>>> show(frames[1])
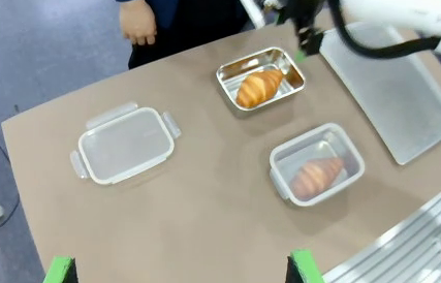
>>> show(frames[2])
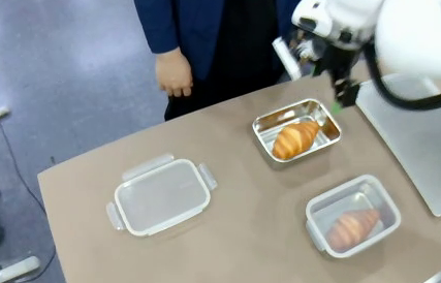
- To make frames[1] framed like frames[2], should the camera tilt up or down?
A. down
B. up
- B
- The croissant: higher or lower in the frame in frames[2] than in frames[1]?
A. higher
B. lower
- B
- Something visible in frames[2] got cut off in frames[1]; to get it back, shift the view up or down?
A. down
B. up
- B
